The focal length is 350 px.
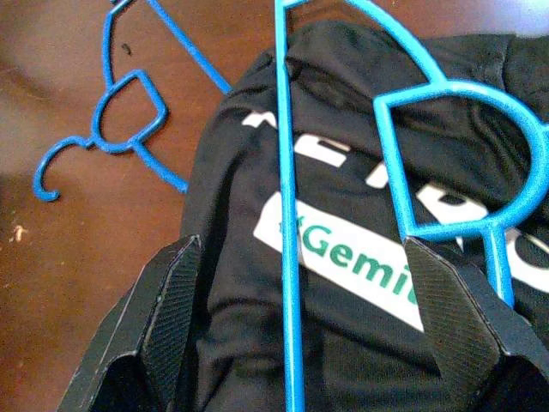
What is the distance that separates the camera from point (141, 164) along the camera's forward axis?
0.776 ft

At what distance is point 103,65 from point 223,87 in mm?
138

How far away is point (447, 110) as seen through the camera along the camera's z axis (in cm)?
14.7

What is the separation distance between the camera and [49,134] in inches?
11.39

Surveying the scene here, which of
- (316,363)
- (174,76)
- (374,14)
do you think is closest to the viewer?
(316,363)

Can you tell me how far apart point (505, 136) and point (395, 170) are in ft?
0.143

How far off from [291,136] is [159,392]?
0.417 feet

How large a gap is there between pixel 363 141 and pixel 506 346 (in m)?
0.106

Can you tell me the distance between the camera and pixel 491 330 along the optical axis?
0.068 metres

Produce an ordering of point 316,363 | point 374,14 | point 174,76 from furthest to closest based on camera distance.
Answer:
point 174,76
point 374,14
point 316,363

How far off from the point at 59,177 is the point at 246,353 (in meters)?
0.211

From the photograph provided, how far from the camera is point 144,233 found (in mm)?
210

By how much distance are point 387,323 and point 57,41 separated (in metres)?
0.399

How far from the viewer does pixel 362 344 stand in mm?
129

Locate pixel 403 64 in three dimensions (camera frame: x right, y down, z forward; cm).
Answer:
(6.4, -6.7, 17.1)

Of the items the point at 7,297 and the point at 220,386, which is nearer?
the point at 220,386

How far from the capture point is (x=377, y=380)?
12.3 centimetres

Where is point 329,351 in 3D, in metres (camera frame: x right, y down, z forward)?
(0.021, 0.058, 0.133)

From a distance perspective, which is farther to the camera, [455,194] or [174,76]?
[174,76]

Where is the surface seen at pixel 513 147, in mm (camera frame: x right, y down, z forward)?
(91, -21, 133)

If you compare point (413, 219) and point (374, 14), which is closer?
point (413, 219)

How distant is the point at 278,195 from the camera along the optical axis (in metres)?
0.161

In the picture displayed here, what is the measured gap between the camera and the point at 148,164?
22.7cm
